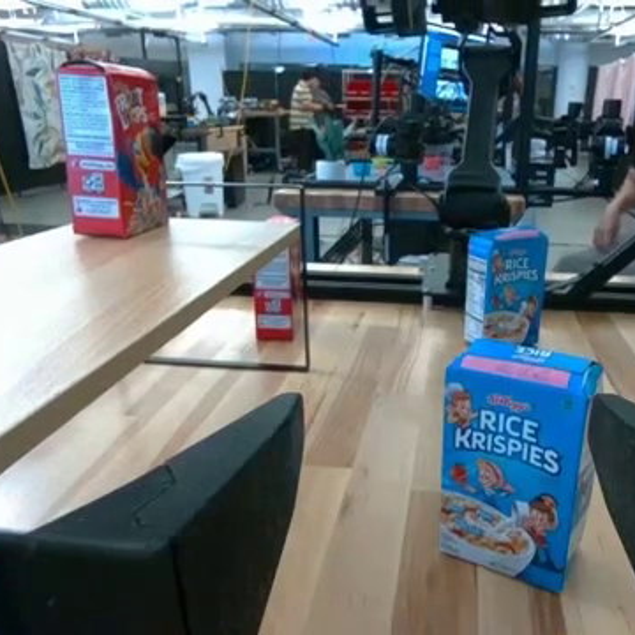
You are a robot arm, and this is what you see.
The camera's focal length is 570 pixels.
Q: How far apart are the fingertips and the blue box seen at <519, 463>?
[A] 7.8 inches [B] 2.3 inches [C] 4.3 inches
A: A
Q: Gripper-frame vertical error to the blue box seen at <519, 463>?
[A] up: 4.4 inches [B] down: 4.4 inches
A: B
